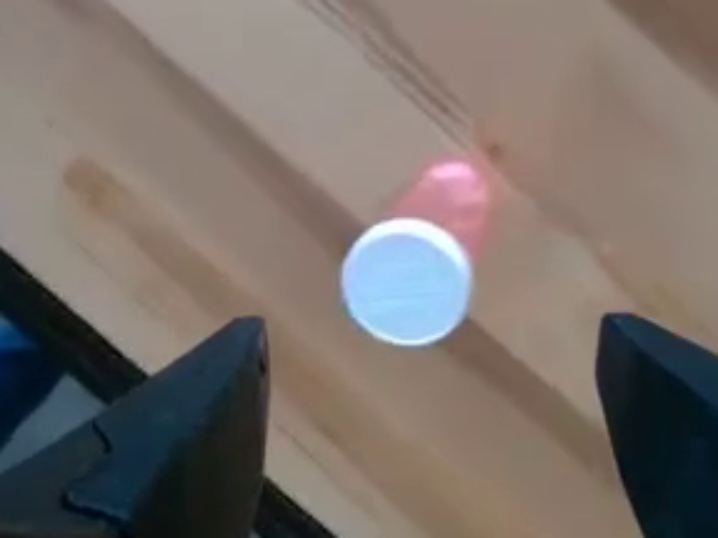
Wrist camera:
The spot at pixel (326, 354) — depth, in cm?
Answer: It's about 25.6 cm away.
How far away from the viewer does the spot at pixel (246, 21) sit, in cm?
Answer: The spot at pixel (246, 21) sits about 21.9 cm away.
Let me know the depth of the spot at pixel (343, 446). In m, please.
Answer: Its depth is about 0.270 m.
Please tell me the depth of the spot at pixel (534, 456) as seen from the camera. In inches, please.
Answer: About 9.9 in from the camera.
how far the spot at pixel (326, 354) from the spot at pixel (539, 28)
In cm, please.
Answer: My estimate is 11.8 cm.
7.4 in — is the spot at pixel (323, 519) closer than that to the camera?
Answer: nope
